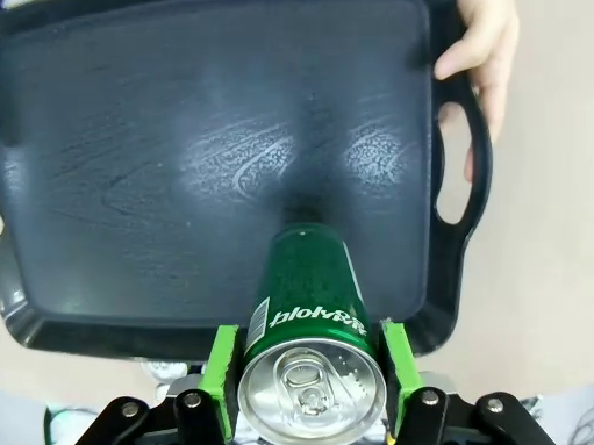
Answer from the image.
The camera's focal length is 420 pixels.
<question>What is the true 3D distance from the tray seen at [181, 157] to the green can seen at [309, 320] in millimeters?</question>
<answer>205</answer>
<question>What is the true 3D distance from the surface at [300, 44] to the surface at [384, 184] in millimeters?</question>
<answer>114</answer>
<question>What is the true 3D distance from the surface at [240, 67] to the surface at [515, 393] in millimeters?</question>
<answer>597</answer>
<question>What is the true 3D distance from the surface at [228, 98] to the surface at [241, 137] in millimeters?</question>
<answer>29</answer>
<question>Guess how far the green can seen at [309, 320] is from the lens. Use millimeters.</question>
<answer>128</answer>
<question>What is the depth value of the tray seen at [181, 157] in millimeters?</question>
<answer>297</answer>
